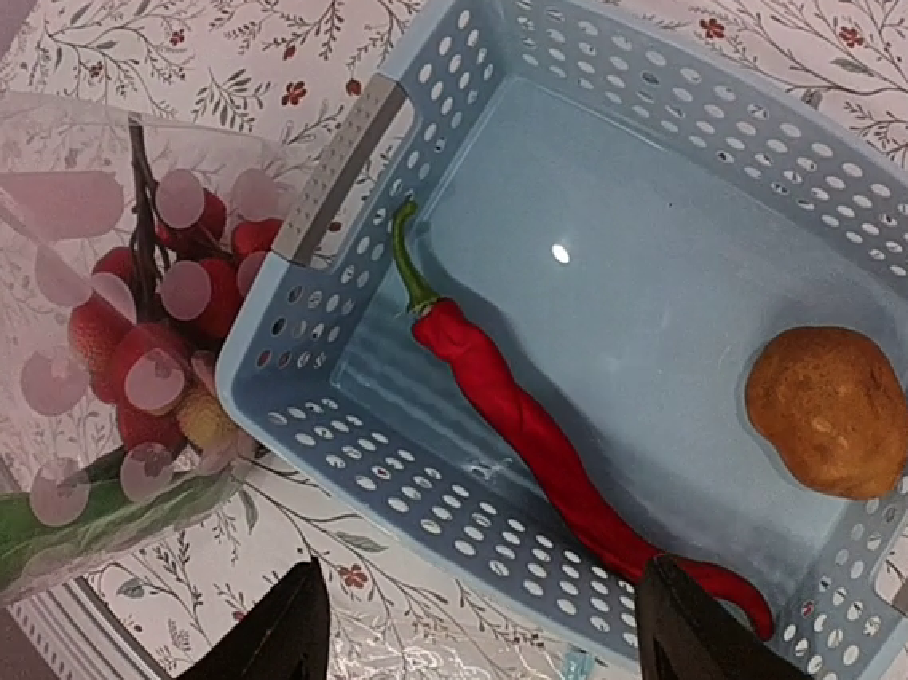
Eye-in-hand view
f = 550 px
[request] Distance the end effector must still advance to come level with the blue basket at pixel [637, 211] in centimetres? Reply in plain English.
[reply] For the fingertips to be even with the blue basket, the arm must advance 18.5 centimetres.
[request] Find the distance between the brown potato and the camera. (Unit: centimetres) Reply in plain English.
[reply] From the lens, the brown potato is about 18.6 centimetres away.
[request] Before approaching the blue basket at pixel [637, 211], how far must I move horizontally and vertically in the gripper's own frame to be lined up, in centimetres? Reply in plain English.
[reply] The in-plane displacement from the gripper axis to the blue basket at pixel [637, 211] amounts to 7.8 centimetres right and 2.2 centimetres up.
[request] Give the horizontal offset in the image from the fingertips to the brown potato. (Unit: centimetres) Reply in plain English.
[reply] Taken left-right from the claw, the brown potato is located 14.1 centimetres right.
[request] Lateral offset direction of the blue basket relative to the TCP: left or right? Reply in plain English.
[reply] To line up with the blue basket, the gripper must shift right.
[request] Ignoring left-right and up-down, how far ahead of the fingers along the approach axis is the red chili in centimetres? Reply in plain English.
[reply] Depth-wise, along the approach, the red chili lies in front of the fingers by 14.2 centimetres.
